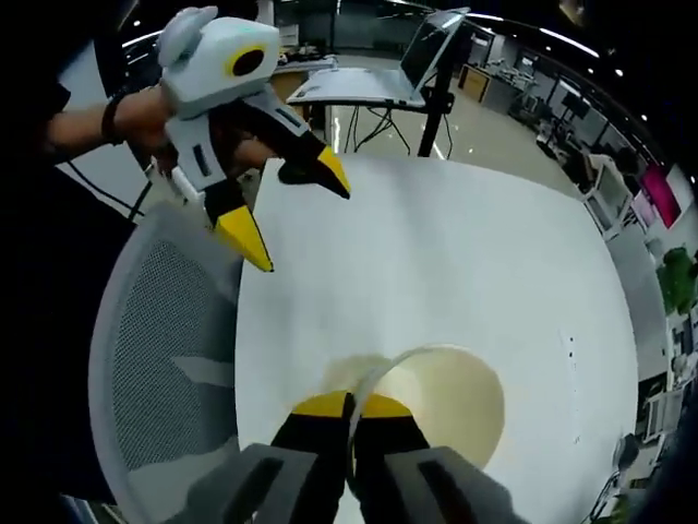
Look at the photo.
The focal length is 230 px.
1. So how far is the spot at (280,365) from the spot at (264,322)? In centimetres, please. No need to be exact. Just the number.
6
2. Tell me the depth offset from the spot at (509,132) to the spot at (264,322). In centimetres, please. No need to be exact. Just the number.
-203
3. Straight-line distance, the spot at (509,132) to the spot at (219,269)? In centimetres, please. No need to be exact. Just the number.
401
